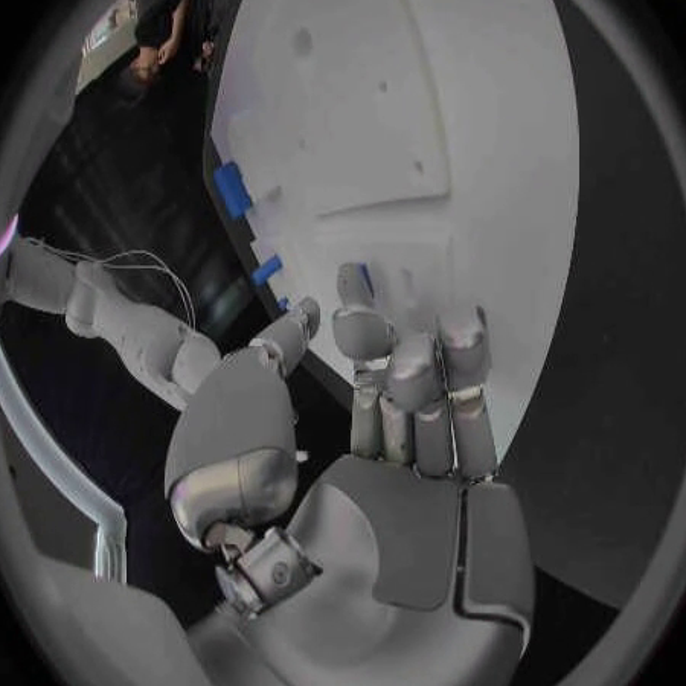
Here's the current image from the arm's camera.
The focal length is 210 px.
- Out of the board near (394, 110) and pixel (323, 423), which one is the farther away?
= pixel (323, 423)
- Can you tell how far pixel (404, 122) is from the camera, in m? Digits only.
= 0.062
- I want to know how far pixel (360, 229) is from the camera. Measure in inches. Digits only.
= 5.1
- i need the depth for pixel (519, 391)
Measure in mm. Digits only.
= 94
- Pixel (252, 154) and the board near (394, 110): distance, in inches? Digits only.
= 6.7
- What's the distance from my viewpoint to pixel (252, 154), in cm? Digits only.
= 16.5
